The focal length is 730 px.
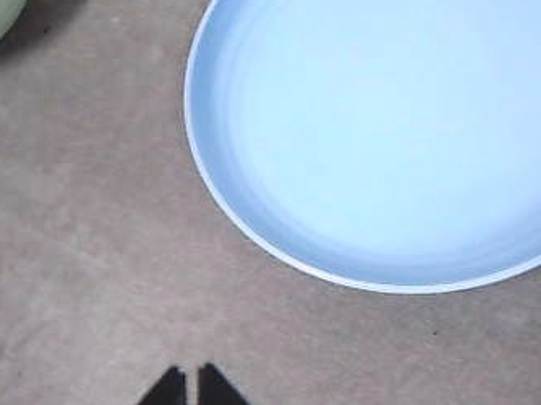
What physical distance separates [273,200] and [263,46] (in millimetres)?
81

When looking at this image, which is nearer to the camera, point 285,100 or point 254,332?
point 254,332

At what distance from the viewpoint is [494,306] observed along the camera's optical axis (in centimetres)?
31.4

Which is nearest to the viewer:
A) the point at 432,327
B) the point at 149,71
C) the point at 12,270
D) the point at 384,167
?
the point at 432,327

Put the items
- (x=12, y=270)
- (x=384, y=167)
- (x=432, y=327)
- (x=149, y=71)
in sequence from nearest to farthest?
1. (x=432, y=327)
2. (x=384, y=167)
3. (x=12, y=270)
4. (x=149, y=71)

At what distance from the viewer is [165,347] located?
13.16 inches

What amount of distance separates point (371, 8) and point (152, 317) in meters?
0.182

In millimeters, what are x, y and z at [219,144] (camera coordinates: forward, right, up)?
(349, -24, 28)

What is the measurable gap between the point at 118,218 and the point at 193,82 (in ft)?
0.251

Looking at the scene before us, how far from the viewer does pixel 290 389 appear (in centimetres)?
31.8

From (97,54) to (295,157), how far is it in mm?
131

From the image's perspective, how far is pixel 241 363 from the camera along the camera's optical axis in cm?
32.6

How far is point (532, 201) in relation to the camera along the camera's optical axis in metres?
0.319

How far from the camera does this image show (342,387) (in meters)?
0.314

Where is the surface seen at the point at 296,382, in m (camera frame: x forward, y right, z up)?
(0.318, 0.011, -0.078)

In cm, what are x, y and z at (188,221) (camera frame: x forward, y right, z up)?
(35.3, -3.9, -0.9)

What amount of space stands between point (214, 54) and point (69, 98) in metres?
0.088

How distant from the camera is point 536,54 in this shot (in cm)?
34.2

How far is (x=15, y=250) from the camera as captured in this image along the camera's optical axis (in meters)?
0.366

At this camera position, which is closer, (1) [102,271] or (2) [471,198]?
(2) [471,198]

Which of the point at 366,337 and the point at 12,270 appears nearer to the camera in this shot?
the point at 366,337

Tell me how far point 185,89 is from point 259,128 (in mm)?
40

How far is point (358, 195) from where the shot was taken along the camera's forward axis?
33.6 centimetres
